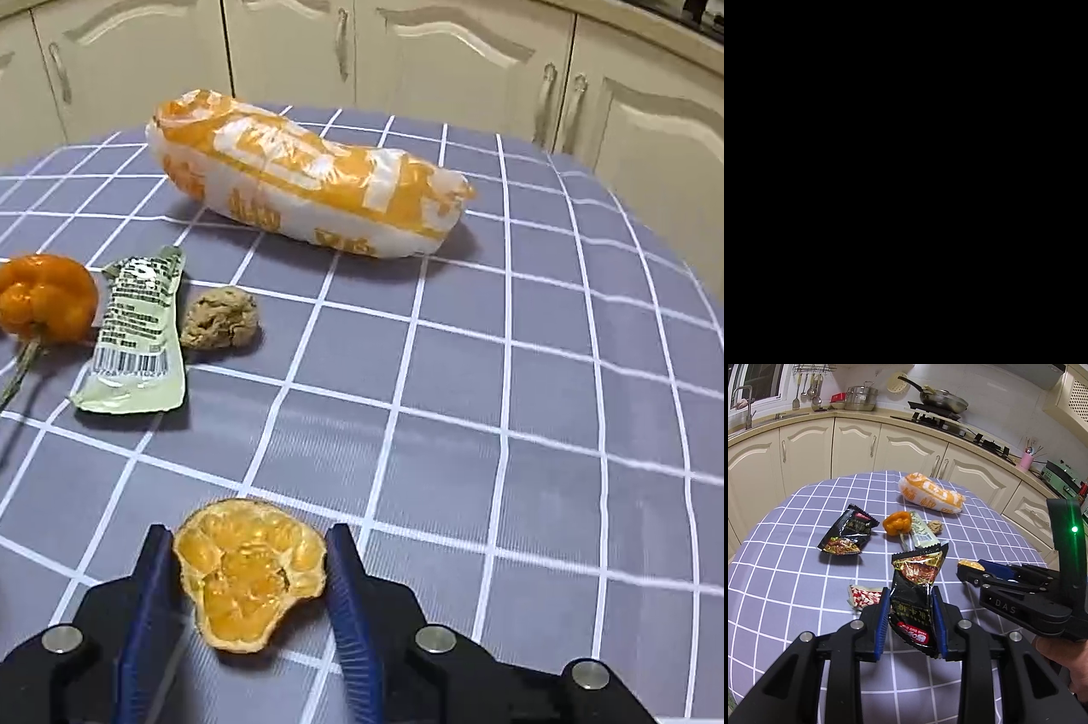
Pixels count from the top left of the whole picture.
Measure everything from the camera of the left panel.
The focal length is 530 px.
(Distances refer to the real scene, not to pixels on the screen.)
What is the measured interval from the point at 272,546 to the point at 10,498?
0.081m

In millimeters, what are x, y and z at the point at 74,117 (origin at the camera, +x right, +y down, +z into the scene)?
(-563, -529, 891)

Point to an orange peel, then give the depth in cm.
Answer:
(251,578), 10.7 cm

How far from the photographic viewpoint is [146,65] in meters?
0.950

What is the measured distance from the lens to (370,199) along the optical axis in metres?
0.177

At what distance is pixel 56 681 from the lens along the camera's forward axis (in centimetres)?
5.7

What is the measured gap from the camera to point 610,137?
0.626 meters

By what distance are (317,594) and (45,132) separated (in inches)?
43.70

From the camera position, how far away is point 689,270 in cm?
22.6

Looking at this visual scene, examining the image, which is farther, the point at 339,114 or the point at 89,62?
the point at 89,62

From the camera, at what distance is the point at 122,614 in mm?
78

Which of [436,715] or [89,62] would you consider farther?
[89,62]

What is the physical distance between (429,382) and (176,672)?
0.358ft

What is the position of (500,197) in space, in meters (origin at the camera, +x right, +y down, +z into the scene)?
(0.070, -0.079, 0.242)

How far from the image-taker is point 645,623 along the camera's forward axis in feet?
0.374

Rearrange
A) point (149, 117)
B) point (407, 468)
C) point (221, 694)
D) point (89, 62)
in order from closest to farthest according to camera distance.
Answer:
1. point (221, 694)
2. point (407, 468)
3. point (89, 62)
4. point (149, 117)

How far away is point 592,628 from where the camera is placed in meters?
0.113

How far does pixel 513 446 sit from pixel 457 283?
0.234ft
